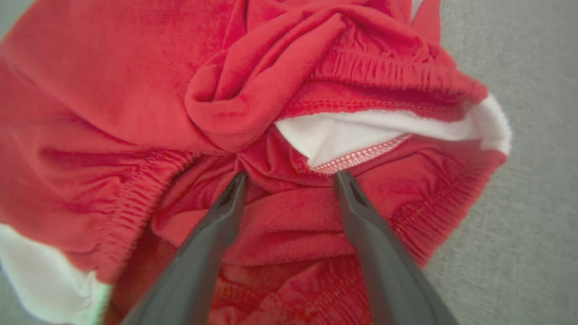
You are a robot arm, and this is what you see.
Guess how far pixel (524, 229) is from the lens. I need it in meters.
About 0.083 m from the camera.

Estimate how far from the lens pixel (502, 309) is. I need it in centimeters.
Roughly 7.6 cm from the viewpoint.

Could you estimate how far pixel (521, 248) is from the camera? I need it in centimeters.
Approximately 8.1 cm.

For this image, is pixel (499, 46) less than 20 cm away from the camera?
Yes.

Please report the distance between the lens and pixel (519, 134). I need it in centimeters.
Maybe 9.3 cm.

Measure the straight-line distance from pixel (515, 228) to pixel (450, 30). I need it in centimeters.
Best guess: 10.2 cm.

